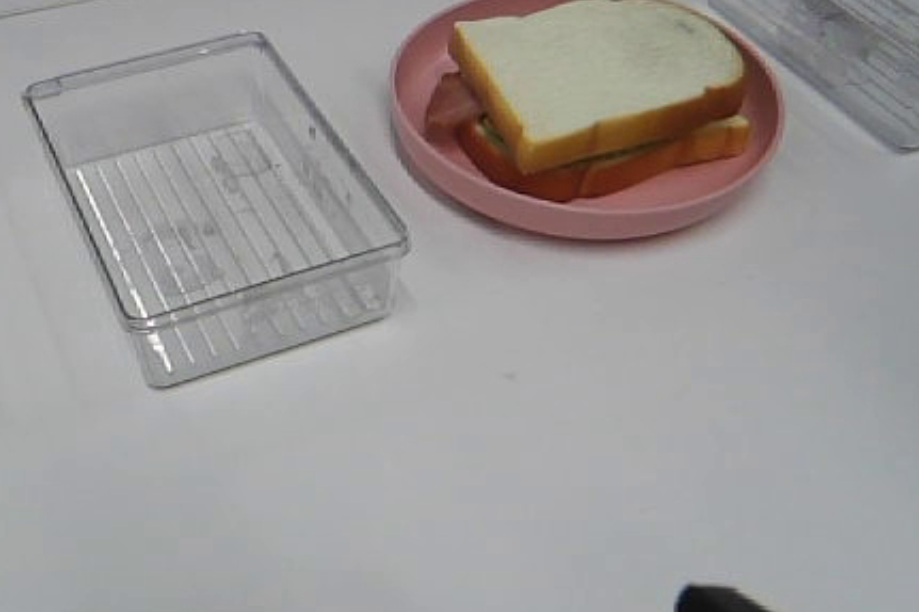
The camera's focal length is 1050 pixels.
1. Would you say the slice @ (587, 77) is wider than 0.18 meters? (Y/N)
N
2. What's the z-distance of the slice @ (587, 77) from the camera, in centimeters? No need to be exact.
54 centimeters
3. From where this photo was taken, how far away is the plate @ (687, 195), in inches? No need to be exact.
22 inches
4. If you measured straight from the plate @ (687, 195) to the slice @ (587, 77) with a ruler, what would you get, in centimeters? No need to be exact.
8 centimeters
